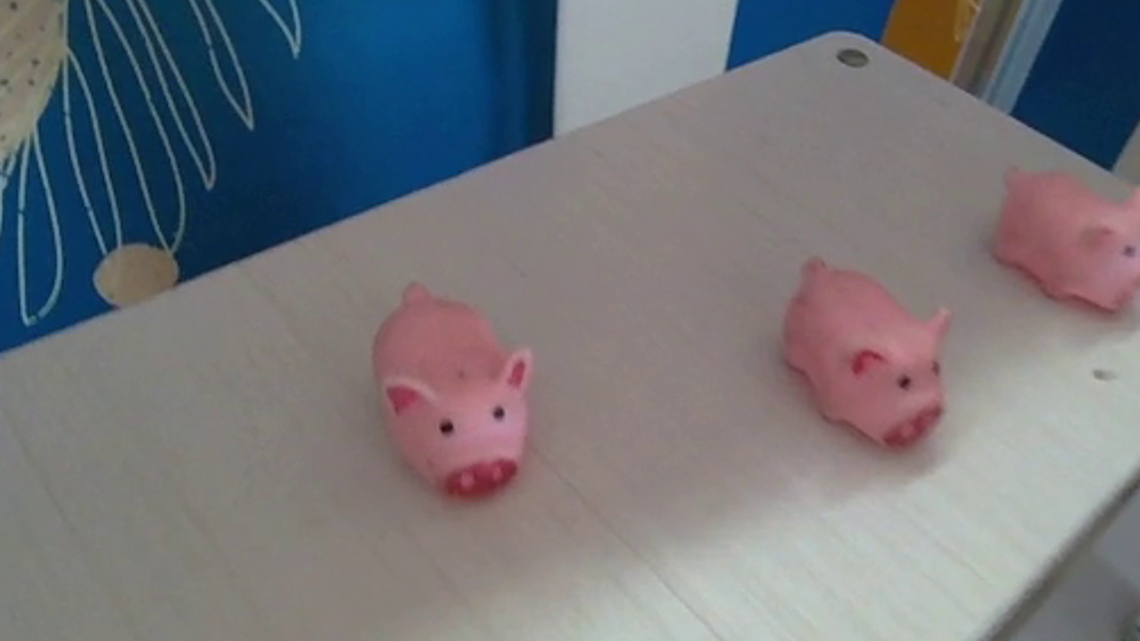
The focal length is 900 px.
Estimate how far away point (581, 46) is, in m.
0.48
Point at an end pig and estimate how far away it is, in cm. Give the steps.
Location: (1070, 237)
Endpoints: (1065, 296), (1085, 186)
Apparent span = √((1085 - 1065)² + (296 - 186)²) = 112 px
True span ≈ 3.2 cm
Distance = focal length · true span / apparent span = 900 · 3.2 / 112 = 25.7 cm
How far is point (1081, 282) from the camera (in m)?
0.26
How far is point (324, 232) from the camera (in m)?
0.25
